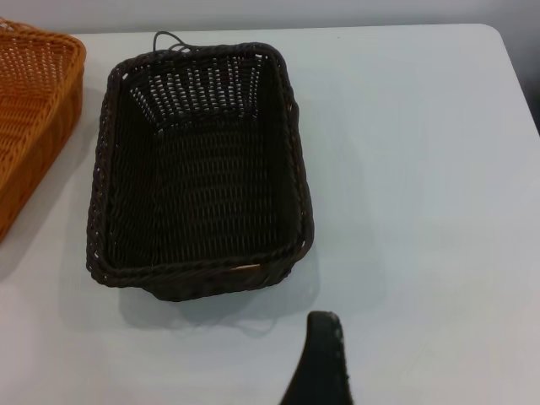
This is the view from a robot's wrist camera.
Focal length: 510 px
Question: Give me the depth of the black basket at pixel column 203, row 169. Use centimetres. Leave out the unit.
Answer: 59.4

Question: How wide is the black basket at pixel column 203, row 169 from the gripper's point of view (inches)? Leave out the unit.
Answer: 8.1

